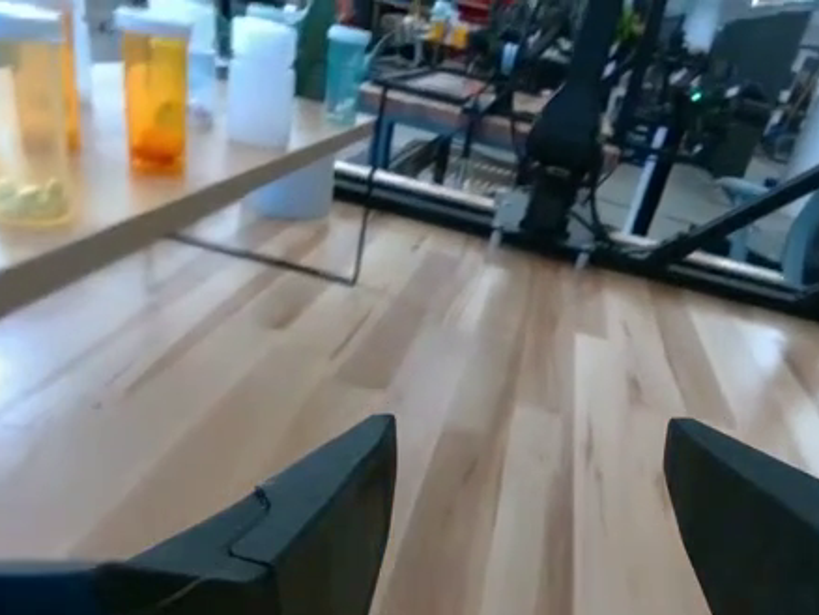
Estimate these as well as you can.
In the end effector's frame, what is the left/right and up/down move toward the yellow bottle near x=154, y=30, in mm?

143 to the left, then 90 up

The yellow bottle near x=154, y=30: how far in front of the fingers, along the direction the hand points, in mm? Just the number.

168

